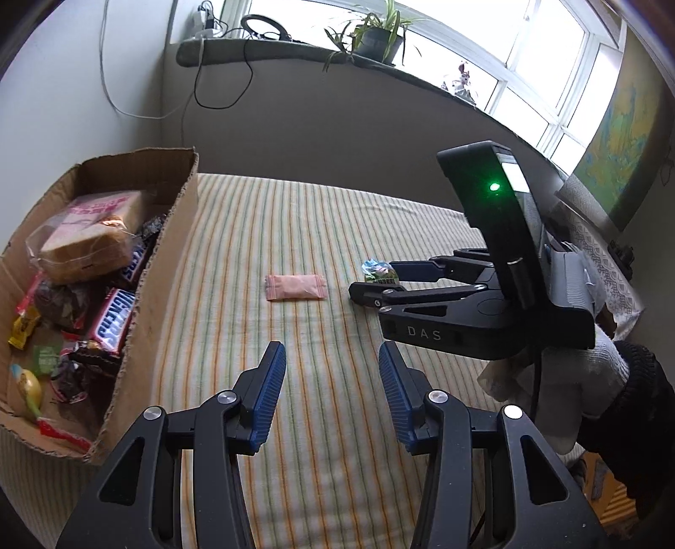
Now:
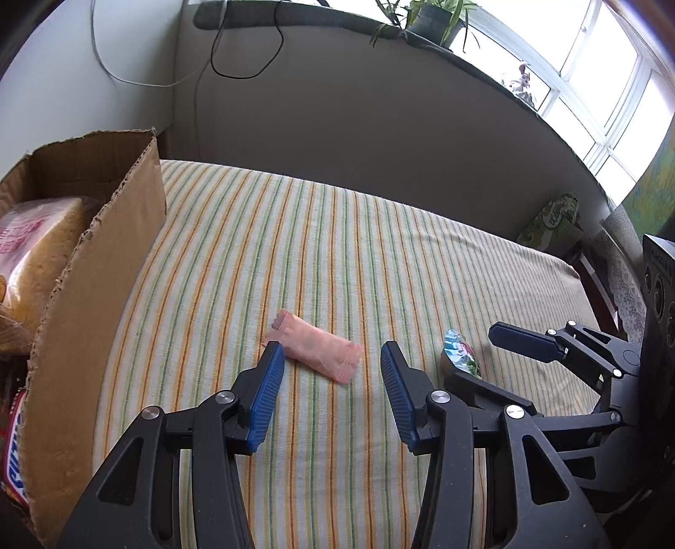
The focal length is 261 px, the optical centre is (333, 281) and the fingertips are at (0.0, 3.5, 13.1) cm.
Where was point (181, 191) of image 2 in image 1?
[204, 191]
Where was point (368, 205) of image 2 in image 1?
[328, 191]
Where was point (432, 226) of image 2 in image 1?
[375, 201]
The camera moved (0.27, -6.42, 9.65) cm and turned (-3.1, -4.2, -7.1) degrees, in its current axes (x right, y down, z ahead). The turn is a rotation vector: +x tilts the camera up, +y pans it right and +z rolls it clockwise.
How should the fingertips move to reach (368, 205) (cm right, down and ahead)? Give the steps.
In image 1: (328, 191)
Lens distortion: too large to triangulate
Depth ≈ 21.5 cm
Right of the camera ≈ 3.1 cm
Down from the camera ≈ -6.4 cm
From the fingertips = (right, down, depth) − fingertips = (3.1, -6.4, 21.5) − (0.0, 3.5, 13.1) = (3.1, -9.9, 8.4) cm
Between the fingers? no
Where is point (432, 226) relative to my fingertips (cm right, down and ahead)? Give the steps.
In image 1: (375, 201)
Lens distortion: small
With the camera's turn undone = (375, 201) rotated by (3.1, 4.2, 7.1) degrees = (407, 191)
Disparity in y = 191 − 226 = -35 px
Pixels from centre = 191 − 281 = -90 px
Depth = (focal length × move down − pixels from centre × move ahead) ÷ disparity = (261 × (-6.42) − (-90) × 9.65) ÷ (-35) = (-1675.62 − (-868.5)) ÷ (-35) = -807.12 ÷ (-35) = 23.1 cm
Right of the camera ≈ 9.5 cm
Down from the camera ≈ -5.2 cm
From the fingertips = (right, down, depth) − fingertips = (9.5, -5.2, 23.1) − (0.0, 3.5, 13.1) = (9.5, -8.7, 10.0) cm
Between the fingers? no
